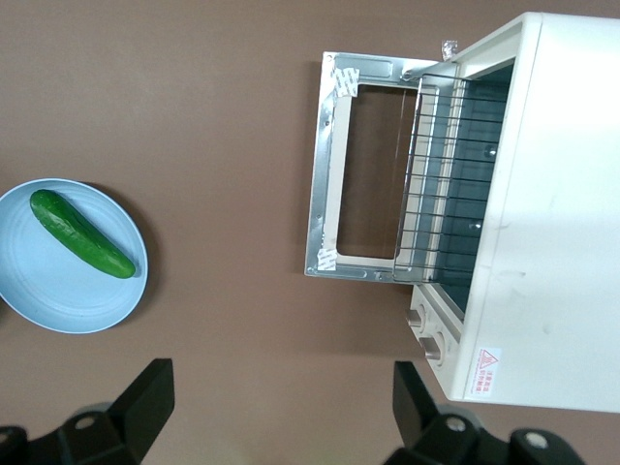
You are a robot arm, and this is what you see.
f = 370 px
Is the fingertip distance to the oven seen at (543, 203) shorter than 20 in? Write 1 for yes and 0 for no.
1
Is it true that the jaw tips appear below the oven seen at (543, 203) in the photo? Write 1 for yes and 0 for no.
1
